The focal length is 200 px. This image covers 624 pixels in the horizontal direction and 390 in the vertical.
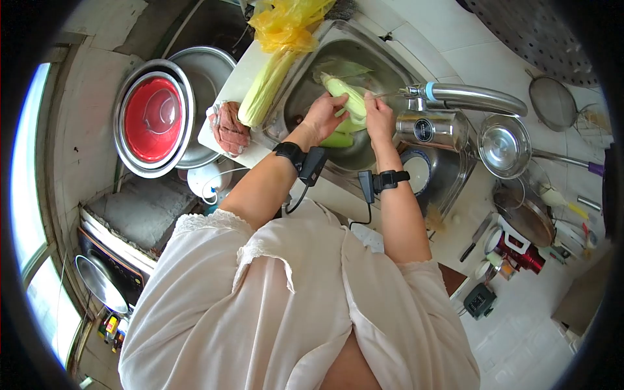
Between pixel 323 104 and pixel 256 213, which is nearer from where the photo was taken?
pixel 256 213

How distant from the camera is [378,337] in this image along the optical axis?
14.4 cm

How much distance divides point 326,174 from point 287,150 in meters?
0.185

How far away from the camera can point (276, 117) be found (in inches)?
17.23

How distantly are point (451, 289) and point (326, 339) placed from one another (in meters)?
1.297

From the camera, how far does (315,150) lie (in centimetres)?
35.6

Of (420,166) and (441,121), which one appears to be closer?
(441,121)

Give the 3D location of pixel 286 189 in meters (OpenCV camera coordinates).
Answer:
(-0.052, -0.009, 0.352)

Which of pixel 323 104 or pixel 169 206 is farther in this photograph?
pixel 169 206

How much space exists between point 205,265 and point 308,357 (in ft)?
0.415

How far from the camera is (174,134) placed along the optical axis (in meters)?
0.618

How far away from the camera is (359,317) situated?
0.161 meters

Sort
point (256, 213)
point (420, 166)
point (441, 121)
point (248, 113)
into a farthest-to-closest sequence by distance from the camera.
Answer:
point (420, 166)
point (248, 113)
point (256, 213)
point (441, 121)

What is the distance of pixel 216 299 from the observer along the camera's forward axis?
0.460 ft

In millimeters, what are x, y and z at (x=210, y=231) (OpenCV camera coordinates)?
(-134, 46, 225)

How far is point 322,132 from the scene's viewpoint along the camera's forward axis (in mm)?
407

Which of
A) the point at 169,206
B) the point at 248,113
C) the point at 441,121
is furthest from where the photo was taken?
the point at 169,206

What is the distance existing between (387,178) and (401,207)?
0.207 feet

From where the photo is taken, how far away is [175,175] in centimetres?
108.1

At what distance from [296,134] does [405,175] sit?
234mm

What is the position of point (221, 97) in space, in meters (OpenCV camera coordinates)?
(-0.217, -0.225, 0.383)

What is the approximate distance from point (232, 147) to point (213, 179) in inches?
24.25

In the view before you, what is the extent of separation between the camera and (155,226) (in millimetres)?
678
